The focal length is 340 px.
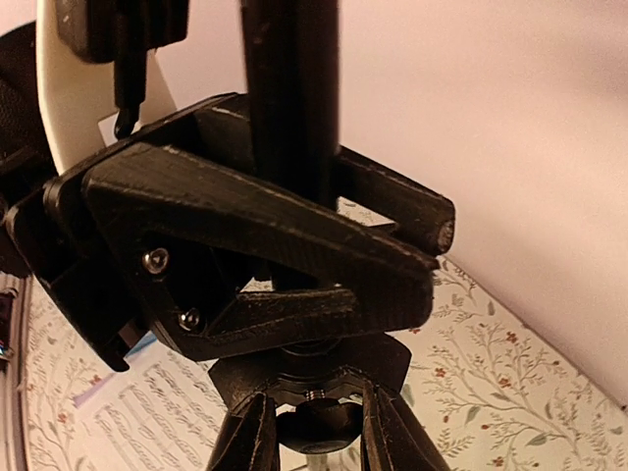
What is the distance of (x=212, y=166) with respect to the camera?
68 millimetres

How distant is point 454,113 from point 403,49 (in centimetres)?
12.9

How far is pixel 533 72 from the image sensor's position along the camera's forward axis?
0.295 m

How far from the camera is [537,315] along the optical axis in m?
0.409

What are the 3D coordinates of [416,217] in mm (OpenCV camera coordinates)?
(23, -4, 75)

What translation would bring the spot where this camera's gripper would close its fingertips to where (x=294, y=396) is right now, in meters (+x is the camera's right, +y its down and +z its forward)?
(-0.008, 0.000, 0.005)

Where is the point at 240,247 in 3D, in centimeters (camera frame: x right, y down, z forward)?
(-1.5, 0.3, 6.4)

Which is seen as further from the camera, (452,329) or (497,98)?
(452,329)

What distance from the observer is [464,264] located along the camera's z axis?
20.12 inches

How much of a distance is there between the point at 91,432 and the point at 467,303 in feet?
1.817

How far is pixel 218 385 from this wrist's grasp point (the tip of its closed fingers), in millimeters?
35

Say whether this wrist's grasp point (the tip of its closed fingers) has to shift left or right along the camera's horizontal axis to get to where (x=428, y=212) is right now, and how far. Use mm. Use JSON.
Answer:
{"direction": "right", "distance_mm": 24}

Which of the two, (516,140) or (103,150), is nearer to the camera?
(103,150)

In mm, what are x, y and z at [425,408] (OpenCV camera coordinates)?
(129, 205, 341)

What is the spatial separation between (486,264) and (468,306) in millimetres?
73

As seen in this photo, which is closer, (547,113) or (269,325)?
(269,325)

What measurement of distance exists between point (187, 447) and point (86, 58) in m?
0.389

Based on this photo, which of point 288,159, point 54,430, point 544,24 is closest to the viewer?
point 288,159

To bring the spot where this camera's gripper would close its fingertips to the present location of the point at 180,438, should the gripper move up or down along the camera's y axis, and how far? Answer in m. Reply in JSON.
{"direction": "down", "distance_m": 0.185}

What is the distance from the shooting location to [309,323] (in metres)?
0.073

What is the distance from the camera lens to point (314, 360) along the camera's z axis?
101 mm

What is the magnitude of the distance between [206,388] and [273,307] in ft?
1.175

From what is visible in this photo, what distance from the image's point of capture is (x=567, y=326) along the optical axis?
364mm

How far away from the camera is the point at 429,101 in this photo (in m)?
0.449

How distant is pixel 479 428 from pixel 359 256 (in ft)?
1.261

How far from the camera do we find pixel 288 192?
0.065 m

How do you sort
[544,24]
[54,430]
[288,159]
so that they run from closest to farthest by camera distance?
[288,159] < [544,24] < [54,430]
